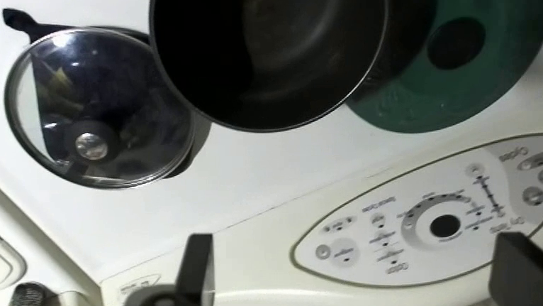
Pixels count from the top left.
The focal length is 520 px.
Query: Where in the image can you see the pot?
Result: (269, 28)
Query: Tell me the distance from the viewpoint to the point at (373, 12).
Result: About 442 mm.
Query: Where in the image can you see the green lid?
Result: (482, 6)
